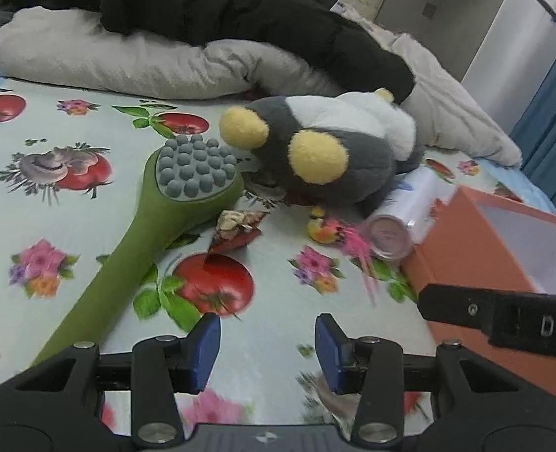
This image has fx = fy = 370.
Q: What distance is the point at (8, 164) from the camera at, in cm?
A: Approximately 31 centimeters.
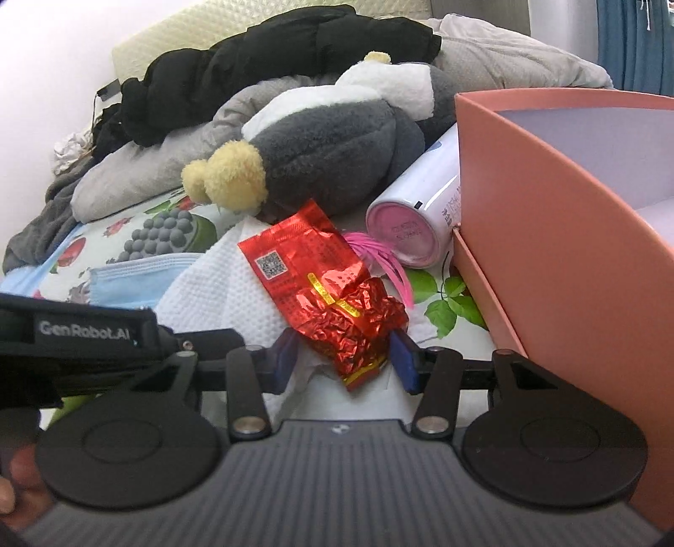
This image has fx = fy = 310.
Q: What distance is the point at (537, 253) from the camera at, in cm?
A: Approximately 10 centimeters.
